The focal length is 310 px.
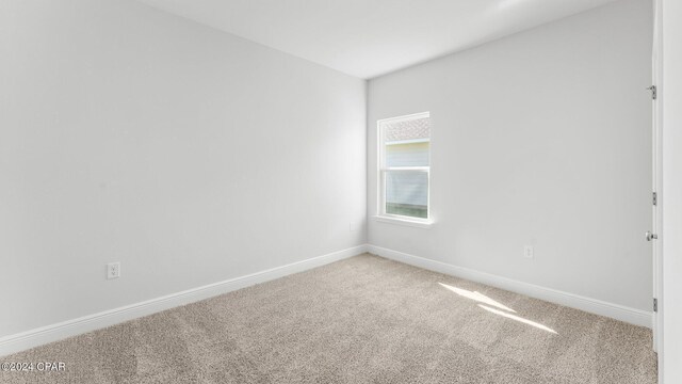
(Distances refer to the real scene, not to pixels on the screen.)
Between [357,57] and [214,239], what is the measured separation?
8.11 feet

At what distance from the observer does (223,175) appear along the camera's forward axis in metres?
2.97

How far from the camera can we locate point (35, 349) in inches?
80.4

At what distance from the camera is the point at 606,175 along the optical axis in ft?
8.09

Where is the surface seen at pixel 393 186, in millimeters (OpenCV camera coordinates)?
(717, -80, 4242)

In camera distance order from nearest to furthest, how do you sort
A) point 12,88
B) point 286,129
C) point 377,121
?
point 12,88, point 286,129, point 377,121

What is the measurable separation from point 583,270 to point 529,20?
7.16ft

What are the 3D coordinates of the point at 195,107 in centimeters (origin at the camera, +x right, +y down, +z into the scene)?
(-129, -75, 277)

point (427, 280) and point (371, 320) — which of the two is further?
point (427, 280)

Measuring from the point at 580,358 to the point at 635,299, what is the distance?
0.89 meters

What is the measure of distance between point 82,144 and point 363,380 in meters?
2.47

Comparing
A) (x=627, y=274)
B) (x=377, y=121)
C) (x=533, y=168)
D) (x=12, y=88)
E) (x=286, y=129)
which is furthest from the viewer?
(x=377, y=121)

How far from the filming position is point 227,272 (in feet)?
9.95

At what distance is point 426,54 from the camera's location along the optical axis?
344 cm

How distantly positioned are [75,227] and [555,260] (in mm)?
3843

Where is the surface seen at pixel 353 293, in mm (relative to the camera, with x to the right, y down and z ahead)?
(117, 975, 2988)

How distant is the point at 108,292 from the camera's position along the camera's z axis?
2363 mm

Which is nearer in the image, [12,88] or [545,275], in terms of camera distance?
[12,88]

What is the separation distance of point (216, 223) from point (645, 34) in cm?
375

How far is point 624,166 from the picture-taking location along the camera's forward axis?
2383 millimetres

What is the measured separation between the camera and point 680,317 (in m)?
0.54

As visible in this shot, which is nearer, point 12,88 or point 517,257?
point 12,88

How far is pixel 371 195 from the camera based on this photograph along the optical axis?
439 cm
